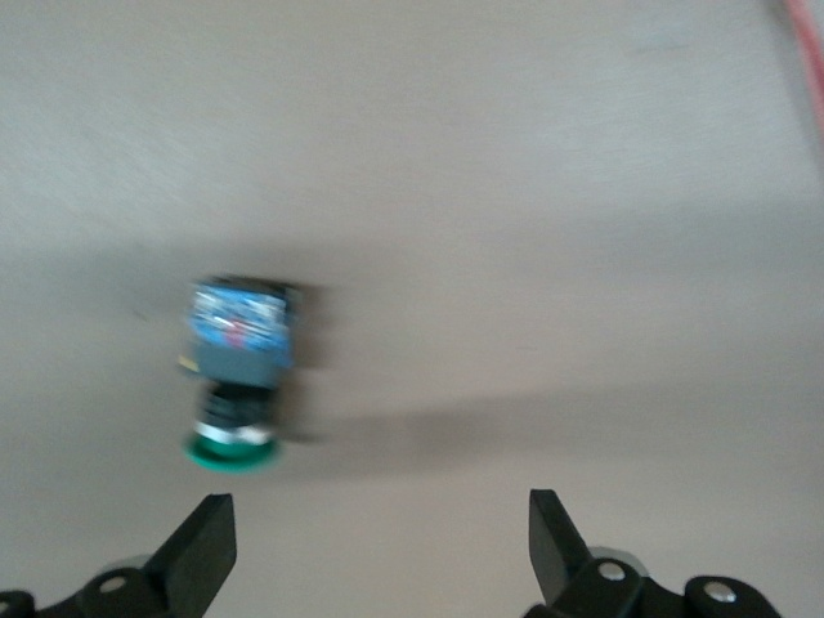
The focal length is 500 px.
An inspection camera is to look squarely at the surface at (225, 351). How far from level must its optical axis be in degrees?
89°

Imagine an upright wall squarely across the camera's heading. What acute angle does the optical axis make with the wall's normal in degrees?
77°

